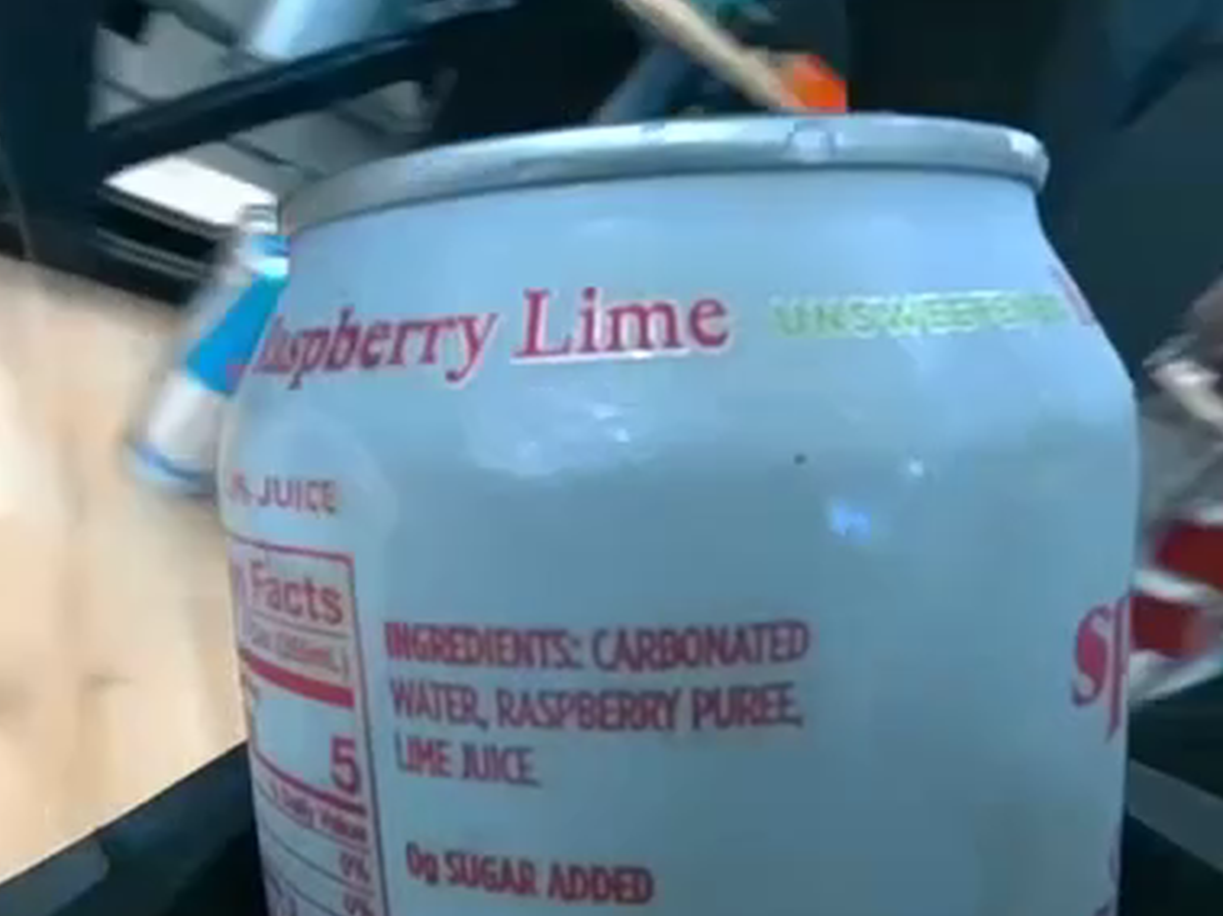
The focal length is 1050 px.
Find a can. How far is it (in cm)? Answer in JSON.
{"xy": [179, 430], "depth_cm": 47.8}
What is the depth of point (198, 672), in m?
0.44
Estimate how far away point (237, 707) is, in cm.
43.6
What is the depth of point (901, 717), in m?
0.05
